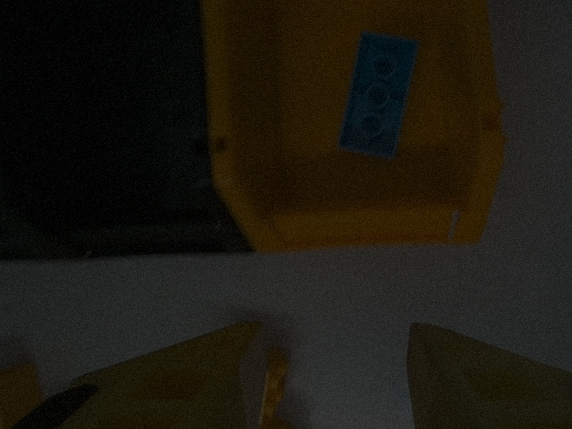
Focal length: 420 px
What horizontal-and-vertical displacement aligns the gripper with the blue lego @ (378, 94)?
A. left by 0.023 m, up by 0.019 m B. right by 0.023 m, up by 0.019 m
B.
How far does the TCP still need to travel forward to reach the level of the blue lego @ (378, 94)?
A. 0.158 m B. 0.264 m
A.
